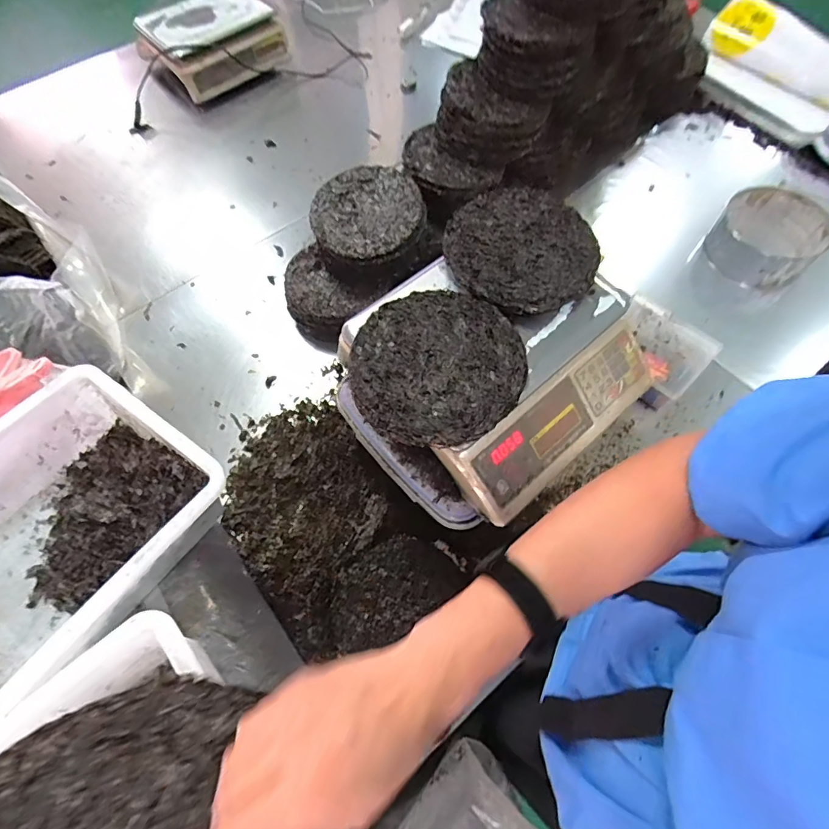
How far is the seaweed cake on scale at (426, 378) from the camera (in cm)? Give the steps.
Edges: (346, 368), (527, 368)
Actual span ~ 21.8 cm
Apparent span = 527 - 346 = 181 px
Focal length ~ 450 px
Distance from the camera = focal length * actual span / apparent span = 450 * 21.8 / 181 = 54.2 cm
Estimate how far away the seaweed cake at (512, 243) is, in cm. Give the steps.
Edges: (442, 251), (600, 251)
Actual span ~ 21.6 cm
Apparent span = 600 - 442 = 158 px
Distance from the camera = focal length * actual span / apparent span = 450 * 21.6 / 158 = 61.5 cm
